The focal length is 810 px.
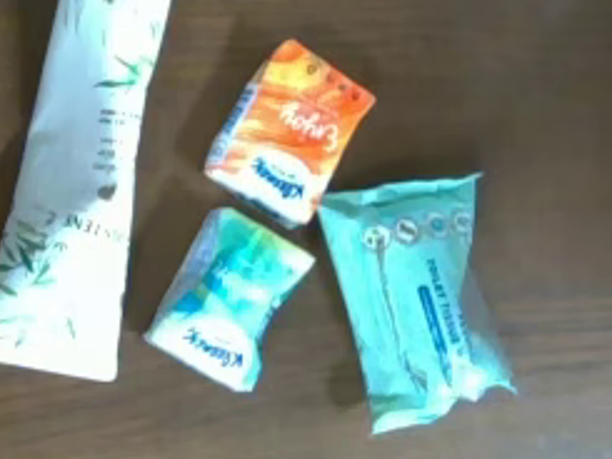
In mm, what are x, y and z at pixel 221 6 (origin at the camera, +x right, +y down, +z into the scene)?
(-44, -112, 413)

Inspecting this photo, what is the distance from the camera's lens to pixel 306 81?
0.397m

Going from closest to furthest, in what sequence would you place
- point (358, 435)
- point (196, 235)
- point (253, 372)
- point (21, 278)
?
point (21, 278)
point (253, 372)
point (196, 235)
point (358, 435)

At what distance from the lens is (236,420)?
39.7 cm

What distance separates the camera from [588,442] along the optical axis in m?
0.477

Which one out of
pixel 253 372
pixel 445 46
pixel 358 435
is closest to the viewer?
pixel 253 372

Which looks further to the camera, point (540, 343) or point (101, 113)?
point (540, 343)

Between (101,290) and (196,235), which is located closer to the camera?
(101,290)

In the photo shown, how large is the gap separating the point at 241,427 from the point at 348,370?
6.4cm

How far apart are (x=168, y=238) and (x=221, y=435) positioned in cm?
10.0

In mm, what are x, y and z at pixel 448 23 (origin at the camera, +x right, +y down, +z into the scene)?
(73, -110, 464)

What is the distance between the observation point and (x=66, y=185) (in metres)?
0.337

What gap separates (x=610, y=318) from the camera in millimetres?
490

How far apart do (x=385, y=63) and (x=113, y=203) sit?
180 millimetres

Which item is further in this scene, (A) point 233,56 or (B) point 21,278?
(A) point 233,56

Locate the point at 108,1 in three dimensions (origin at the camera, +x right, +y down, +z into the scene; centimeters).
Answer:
(-8.4, -9.8, 34.2)

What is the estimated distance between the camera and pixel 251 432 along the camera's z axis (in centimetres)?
39.9

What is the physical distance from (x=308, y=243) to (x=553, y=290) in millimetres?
145

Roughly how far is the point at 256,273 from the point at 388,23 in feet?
0.540

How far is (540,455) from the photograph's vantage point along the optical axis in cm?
46.5

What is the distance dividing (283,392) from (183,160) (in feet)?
0.412

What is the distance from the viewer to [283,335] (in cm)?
41.1

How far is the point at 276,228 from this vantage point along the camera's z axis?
414mm
